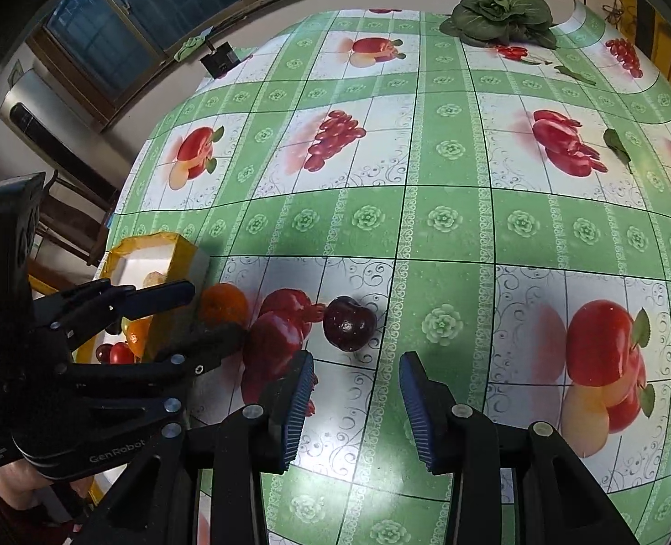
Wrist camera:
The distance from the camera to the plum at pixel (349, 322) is 14.1 centimetres.
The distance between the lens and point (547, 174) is 15.3 centimetres.
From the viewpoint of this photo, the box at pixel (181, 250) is 20.2 centimetres away.
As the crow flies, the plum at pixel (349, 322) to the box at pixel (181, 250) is 15.2 centimetres.
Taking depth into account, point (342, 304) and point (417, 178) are 11.0 centimetres apart.
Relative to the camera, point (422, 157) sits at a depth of 19.6 centimetres.
